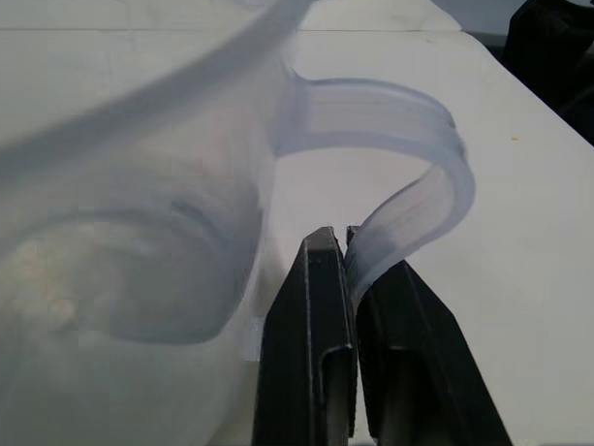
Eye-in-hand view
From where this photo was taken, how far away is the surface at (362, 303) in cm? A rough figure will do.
7 centimetres from the camera.
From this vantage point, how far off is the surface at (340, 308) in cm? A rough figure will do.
Approximately 7 centimetres.
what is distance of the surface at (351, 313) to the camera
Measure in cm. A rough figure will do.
It's about 7 centimetres away.
